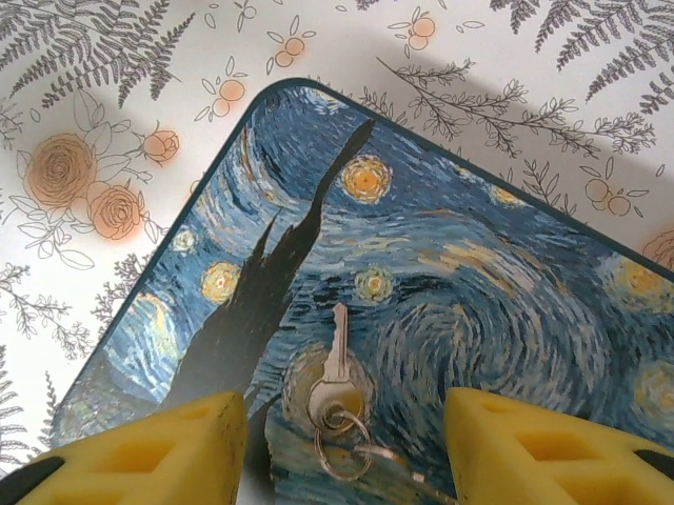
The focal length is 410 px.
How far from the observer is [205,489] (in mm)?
69

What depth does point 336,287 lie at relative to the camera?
0.10 m

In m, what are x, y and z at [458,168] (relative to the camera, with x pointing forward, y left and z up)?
(0.103, -0.030, 0.021)

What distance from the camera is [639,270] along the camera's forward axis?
93 millimetres

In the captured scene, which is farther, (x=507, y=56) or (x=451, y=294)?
(x=507, y=56)

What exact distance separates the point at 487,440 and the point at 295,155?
80 mm

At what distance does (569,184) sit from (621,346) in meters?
0.10

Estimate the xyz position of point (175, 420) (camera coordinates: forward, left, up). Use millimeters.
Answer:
(76, 31, -32)

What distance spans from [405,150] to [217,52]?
0.15 metres

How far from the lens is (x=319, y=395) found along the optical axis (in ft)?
0.34

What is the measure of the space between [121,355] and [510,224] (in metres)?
0.11

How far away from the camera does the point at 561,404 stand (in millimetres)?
93

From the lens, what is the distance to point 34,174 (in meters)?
0.21

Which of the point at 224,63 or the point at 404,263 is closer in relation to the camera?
the point at 404,263

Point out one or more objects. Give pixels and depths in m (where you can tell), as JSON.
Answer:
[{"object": "key", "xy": [336, 352], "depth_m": 0.103}, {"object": "blue night-sky box", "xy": [475, 273], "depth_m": 0.099}, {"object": "wire ring", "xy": [344, 446]}]

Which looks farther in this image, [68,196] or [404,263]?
[68,196]

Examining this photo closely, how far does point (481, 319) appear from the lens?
0.321 feet

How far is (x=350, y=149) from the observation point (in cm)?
10.8
